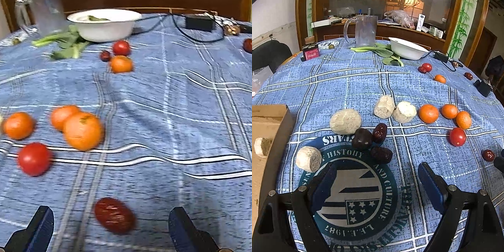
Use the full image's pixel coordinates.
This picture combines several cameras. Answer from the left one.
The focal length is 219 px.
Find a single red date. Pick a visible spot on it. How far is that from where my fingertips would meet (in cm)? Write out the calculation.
Where the fingertips would meet: pixel (111, 212), depth ≈ 12.9 cm
Single red date: pixel (114, 215), depth ≈ 14.1 cm
Ahead = object depth − fingertip depth = 14.1 − 12.9 = 1.2 cm
Right of the fingertips ≈ 0.2 cm
Down from the fingertips ≈ 0.6 cm
Total distance = √(ahead² + right² + down²) = √(1.2² + 0.2² + 0.6²) = 1.4 cm
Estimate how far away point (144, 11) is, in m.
0.820
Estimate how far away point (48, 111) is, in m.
0.262
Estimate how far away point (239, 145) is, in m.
0.184
